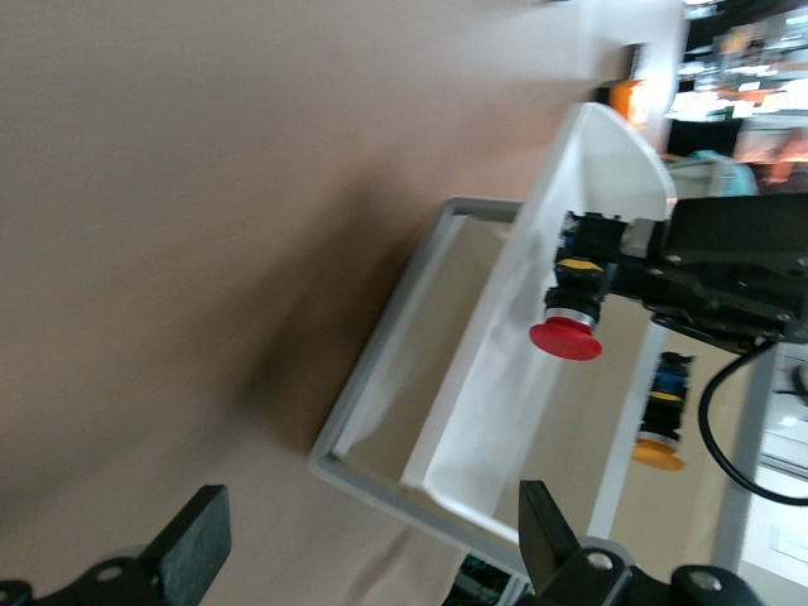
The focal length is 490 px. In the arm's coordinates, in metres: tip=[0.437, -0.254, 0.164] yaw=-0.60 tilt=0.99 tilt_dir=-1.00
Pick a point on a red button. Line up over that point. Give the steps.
Red button: pixel (566, 335)
Where the gripper would land: (120, 352)
Offset right in the image ≈ 0.143 m
Offset up in the image ≈ 0.002 m
Image right, in the arm's axes = (cos(yaw), sin(yaw)) = (cos(-0.60), sin(-0.60)) = (0.825, -0.565)
Image up, in the arm's axes = (-sin(yaw), cos(yaw)) = (0.565, 0.825)
Move = offset right · image right + offset up · image up = 0.143 · (0.825, -0.565) + 0.002 · (0.565, 0.825) = (0.119, -0.079) m
Target = tip + move = (0.437, -0.254) + (0.119, -0.079) = (0.556, -0.333) m
Distance to move = √(0.119² + (-0.079)²) = 0.143 m
Lined up before moving (within 0.02 m)? 0.143 ≥ 0.02, so no
